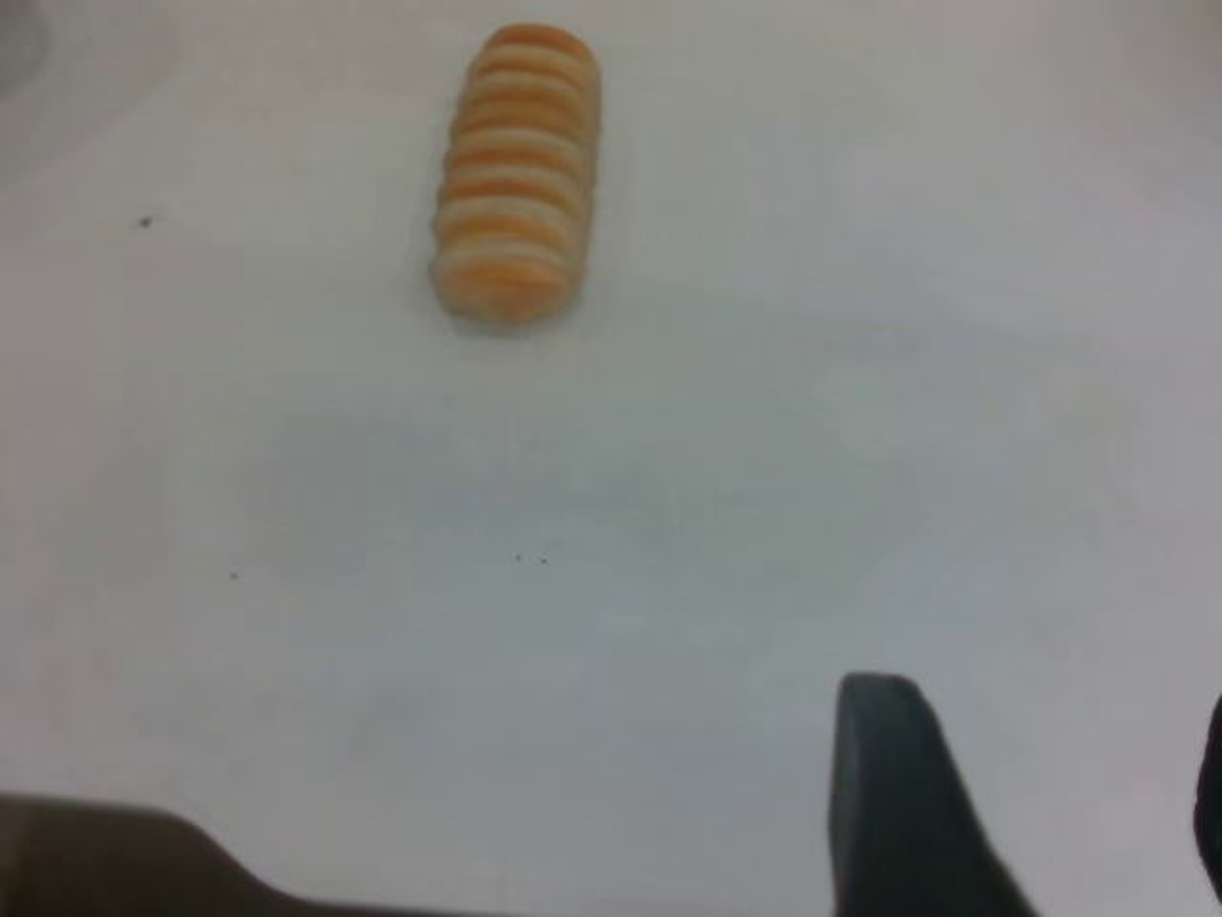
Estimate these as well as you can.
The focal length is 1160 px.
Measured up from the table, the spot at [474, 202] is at 1.5 inches.
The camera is 16.7 inches above the table.
